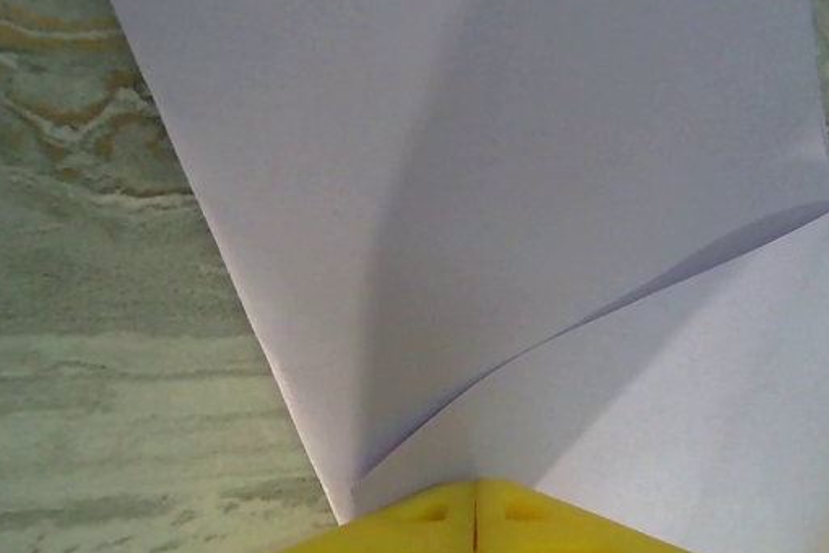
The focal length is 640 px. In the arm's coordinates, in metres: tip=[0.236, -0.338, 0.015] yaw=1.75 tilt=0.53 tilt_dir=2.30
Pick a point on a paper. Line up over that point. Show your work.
Paper: at (498, 127)
Where the gripper would land: (468, 512)
Gap right in the image ≈ 0.003 m
Gap up in the image ≈ 0.055 m
Image right, in the arm's axes = (cos(yaw), sin(yaw)) = (cos(1.75), sin(1.75)) = (-0.178, 0.984)
Image up, in the arm's axes = (-sin(yaw), cos(yaw)) = (-0.984, -0.178)
Move = gap right × image right + gap up × image up = 0.003 × (-0.178, 0.984) + 0.055 × (-0.984, -0.178) = (-0.055, -0.007) m
Target = tip + move = (0.236, -0.338) + (-0.055, -0.007) = (0.181, -0.345) m
Distance to move = √((-0.055)² + (-0.007)²) = 0.055 m
Lined up before the move (within 0.02 m)? 0.055 ≥ 0.02, so no
